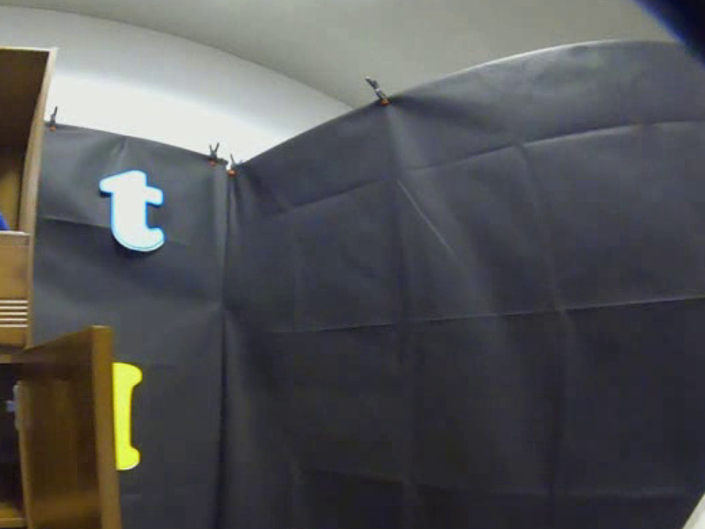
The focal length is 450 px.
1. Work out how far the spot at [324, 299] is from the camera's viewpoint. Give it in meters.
Depth: 1.141 m.
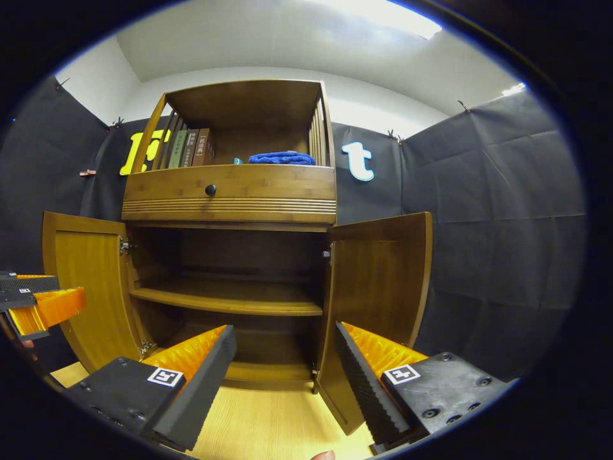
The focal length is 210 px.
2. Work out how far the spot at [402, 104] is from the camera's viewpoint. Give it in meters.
Depth: 1.520 m.
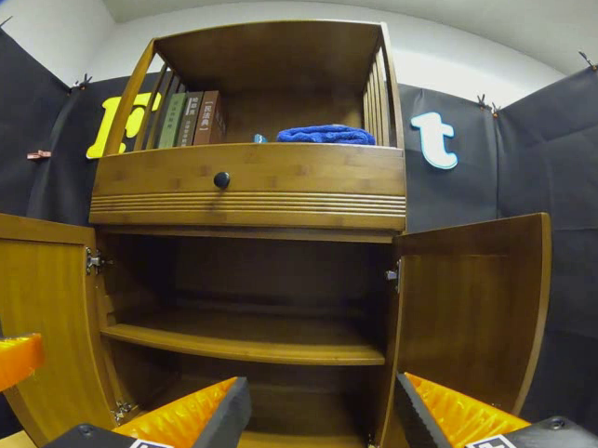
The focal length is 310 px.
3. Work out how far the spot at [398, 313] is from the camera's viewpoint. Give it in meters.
Depth: 0.431 m.
